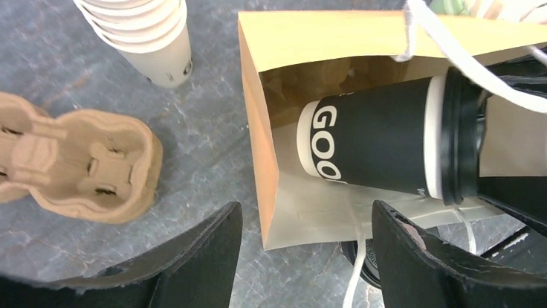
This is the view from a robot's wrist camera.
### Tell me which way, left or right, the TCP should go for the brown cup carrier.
left

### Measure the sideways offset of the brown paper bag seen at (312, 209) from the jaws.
right by 0.4 centimetres

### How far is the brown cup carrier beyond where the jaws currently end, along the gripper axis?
14.1 centimetres

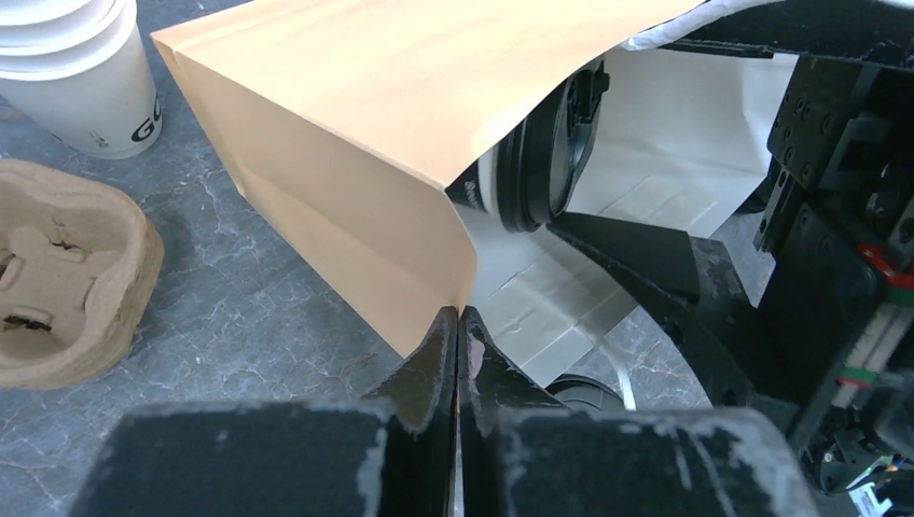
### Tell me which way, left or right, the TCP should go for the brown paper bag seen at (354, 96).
left

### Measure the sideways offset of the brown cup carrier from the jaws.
left by 21.3 centimetres

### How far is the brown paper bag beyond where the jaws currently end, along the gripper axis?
4.3 centimetres

